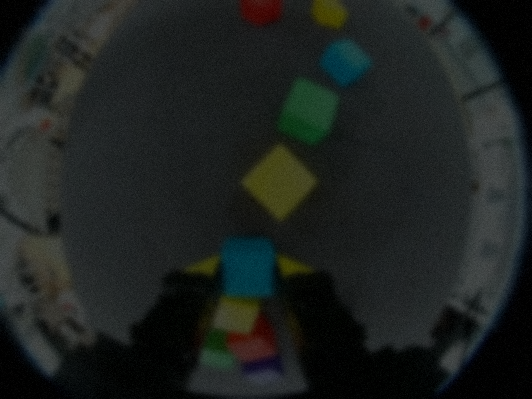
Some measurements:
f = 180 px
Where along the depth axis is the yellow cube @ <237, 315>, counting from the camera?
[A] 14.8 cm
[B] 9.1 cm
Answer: B
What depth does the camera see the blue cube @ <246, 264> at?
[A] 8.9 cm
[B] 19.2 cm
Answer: A
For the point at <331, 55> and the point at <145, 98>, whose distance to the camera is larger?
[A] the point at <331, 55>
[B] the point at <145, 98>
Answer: B
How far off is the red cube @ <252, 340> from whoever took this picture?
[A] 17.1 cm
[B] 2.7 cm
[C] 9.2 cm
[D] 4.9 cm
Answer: C
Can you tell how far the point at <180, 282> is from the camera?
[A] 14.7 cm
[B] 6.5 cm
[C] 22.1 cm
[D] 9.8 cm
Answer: B
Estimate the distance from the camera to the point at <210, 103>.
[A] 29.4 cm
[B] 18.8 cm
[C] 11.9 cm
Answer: C
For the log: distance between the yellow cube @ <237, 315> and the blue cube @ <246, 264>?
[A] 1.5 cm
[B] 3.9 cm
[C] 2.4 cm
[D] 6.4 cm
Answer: B
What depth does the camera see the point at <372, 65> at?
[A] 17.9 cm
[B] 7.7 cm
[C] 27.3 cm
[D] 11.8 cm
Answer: D
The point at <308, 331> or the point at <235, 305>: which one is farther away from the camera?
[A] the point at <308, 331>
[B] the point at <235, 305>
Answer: B
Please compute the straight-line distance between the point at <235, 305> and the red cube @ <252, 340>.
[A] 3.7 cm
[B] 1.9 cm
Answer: A
